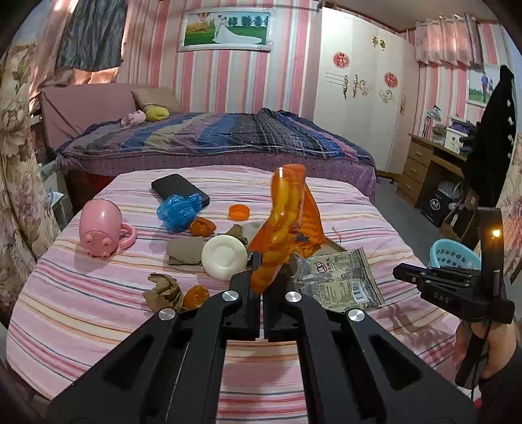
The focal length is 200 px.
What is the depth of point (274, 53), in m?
2.186
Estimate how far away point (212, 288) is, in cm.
22.9
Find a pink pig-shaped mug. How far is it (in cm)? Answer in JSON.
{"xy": [99, 230], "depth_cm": 21.7}
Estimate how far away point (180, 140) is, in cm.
94.1
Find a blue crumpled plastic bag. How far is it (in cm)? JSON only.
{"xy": [178, 210], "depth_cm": 29.3}
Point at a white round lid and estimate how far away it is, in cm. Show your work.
Position in the image: (223, 256)
Opposite edges: (203, 269), (243, 244)
Apparent size = √((243 − 203)² + (269 − 244)²) = 47 px
True size ≈ 6.0 cm
Depth = focal length × true size / apparent size = 200 × 6.0 / 47 = 25.5 cm
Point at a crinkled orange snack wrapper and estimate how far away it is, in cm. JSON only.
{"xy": [287, 225], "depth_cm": 7.2}
